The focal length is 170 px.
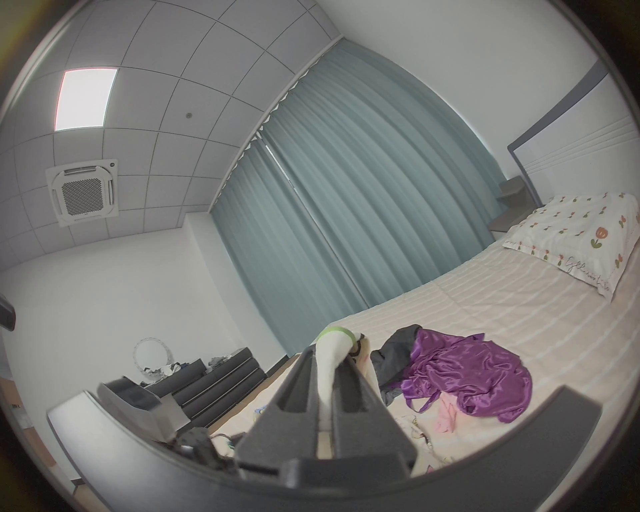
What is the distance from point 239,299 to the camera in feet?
8.08

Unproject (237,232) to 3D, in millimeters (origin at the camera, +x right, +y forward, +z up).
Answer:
(-1268, 2493, 361)

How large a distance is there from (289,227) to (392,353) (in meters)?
1.71

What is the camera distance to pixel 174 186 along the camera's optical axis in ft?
6.11

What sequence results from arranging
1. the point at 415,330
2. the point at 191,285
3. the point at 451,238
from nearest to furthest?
1. the point at 415,330
2. the point at 451,238
3. the point at 191,285

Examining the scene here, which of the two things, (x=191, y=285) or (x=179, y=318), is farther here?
(x=191, y=285)

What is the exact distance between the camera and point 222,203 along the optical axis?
2.59 m

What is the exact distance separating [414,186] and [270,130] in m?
1.82

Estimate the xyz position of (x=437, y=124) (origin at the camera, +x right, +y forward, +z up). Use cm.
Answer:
(96.7, 102.1, 108.4)

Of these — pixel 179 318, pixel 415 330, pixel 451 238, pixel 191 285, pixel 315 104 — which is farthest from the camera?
pixel 191 285

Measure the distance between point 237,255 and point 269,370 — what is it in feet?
6.00

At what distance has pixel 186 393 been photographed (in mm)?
1305

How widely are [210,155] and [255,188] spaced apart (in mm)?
791

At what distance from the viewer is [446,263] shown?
1.23m

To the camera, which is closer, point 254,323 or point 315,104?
point 315,104

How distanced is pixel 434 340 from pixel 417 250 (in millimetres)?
1056

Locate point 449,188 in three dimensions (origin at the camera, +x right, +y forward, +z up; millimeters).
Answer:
(1036, 1118, 537)

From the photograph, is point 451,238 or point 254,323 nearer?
point 451,238

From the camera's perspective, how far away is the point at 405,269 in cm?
141.9

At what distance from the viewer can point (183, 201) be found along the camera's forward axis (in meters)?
2.20

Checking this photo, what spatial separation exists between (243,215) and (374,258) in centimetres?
189.4

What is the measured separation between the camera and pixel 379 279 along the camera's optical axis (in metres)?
1.56

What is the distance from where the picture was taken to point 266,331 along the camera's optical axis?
2.50m
